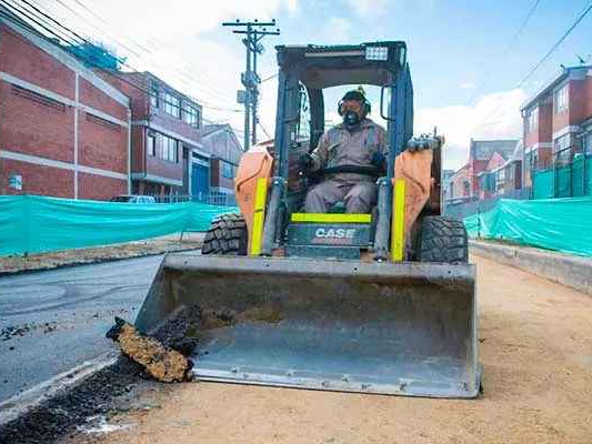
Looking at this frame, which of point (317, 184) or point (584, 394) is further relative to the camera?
point (317, 184)

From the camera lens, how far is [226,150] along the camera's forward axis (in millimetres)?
48581

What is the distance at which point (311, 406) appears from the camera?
121 inches

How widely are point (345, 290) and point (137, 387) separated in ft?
5.16

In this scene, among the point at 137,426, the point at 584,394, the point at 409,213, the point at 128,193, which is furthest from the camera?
the point at 128,193

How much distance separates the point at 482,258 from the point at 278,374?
1404cm

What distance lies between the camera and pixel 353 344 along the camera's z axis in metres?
3.70

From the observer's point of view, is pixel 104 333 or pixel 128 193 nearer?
pixel 104 333

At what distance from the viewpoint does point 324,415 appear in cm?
294

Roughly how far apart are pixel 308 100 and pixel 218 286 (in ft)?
8.81

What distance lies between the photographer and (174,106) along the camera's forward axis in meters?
36.1

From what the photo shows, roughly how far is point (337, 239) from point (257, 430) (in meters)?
2.09

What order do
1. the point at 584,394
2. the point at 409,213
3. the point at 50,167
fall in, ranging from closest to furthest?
1. the point at 584,394
2. the point at 409,213
3. the point at 50,167

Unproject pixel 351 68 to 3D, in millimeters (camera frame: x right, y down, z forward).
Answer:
(563, -1556, 5263)

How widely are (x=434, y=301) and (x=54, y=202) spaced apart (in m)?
10.5

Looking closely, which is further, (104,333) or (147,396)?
(104,333)

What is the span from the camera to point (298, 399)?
10.5 feet

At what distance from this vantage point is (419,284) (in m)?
3.67

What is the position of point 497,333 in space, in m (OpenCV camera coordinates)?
(1.97, 1.09, 5.07)

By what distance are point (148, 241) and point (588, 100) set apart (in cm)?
2511

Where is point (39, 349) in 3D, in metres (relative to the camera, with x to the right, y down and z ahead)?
(-2.09, 1.04, 4.29)

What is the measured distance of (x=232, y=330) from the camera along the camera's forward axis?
394 cm

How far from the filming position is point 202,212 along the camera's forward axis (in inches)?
824
